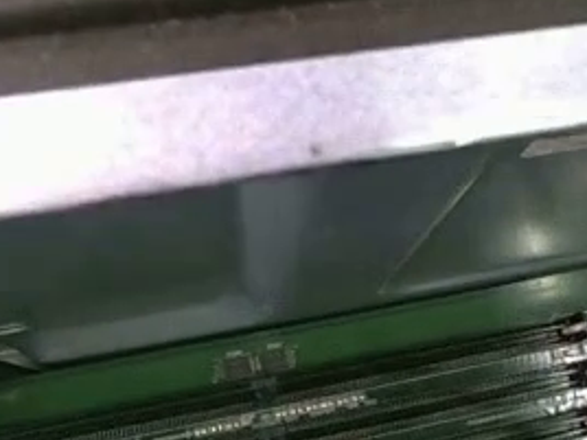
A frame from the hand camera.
Estimate the camera's range to the point at (x=12, y=178). No need to be exact.
approximately 0.05m
Work out how far the point at (x=570, y=381) is from the camera's viewpoint. No need to be exact.
approximately 0.19m
Work out how far the point at (x=441, y=395) is from the camera's viewpoint. No need to be exact.
approximately 0.19m
How far does the camera sit from the point at (x=390, y=436)? No need to be exact.
approximately 0.19m
I want to know how far the point at (x=215, y=351) is from the camera. No need to be exact.
approximately 0.19m
The point at (x=441, y=395) and the point at (x=570, y=381): distance? No need to be exact.
approximately 0.03m
Is distance camera to the point at (x=292, y=325) smaller than 0.13m? True or false?
false
